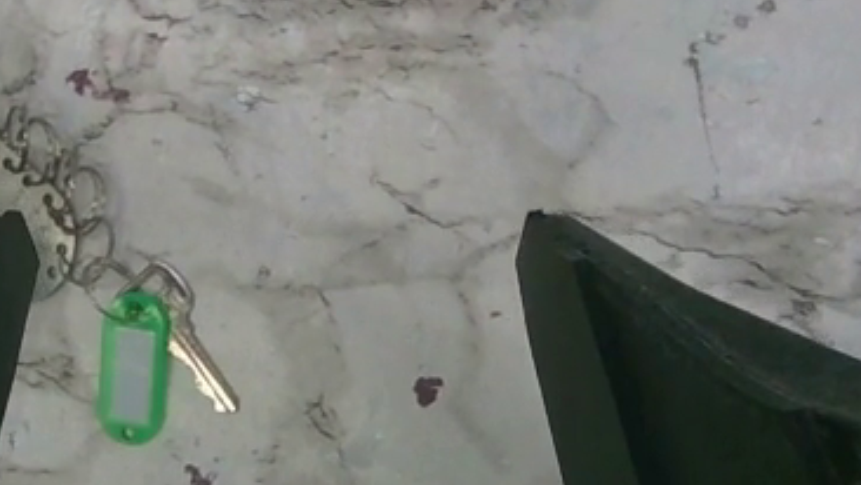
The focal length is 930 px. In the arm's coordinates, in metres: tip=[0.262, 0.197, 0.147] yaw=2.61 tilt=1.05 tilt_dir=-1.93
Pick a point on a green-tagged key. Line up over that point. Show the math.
Green-tagged key: pixel (135, 330)
Spot straight below the gripper: (422, 249)
Error right in the image ≈ -0.095 m
Error up in the image ≈ -0.024 m
Image right, in the arm's axes = (cos(yaw), sin(yaw)) = (cos(2.61), sin(2.61)) = (-0.862, 0.507)
Image up, in the arm's axes = (-sin(yaw), cos(yaw)) = (-0.507, -0.862)
Move = error right × image right + error up × image up = -0.095 × (-0.862, 0.507) + (-0.024) × (-0.507, -0.862) = (0.094, -0.027) m
New position = tip + move = (0.262, 0.197) + (0.094, -0.027) = (0.356, 0.170) m
Distance to move = √(0.094² + (-0.027)²) = 0.098 m
Lined up before the move (within 0.02 m)? 0.098 ≥ 0.02, so no
